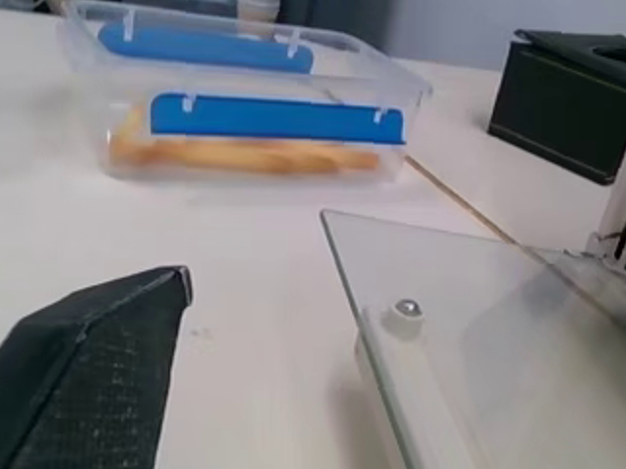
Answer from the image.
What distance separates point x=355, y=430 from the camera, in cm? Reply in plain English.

Point x=355, y=430 sits about 25.6 cm away.

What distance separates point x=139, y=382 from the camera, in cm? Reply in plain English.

Point x=139, y=382 sits about 8.9 cm away.

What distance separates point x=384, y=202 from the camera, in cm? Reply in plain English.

Point x=384, y=202 sits about 45.8 cm away.

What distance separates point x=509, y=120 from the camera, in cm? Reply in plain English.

Point x=509, y=120 sits about 61.4 cm away.

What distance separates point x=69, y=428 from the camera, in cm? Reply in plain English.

Point x=69, y=428 sits about 7.2 cm away.

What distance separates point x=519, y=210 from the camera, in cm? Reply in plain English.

Point x=519, y=210 sits about 48.1 cm away.

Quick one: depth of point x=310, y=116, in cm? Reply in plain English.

Looks like 42.5 cm.

